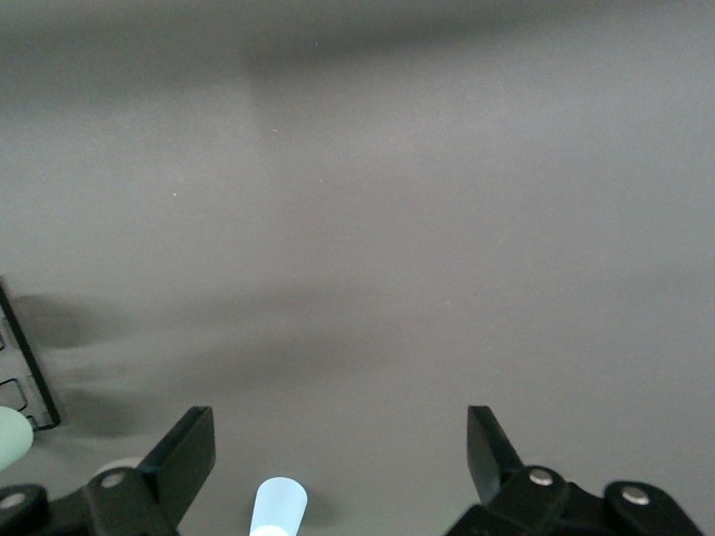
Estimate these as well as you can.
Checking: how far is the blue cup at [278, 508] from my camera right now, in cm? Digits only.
57.8

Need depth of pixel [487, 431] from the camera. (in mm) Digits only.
128

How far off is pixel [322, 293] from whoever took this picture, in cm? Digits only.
56.7

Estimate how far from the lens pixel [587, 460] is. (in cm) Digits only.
62.7

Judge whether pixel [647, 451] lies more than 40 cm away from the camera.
Yes.

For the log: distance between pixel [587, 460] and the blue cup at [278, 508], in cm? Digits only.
44.7

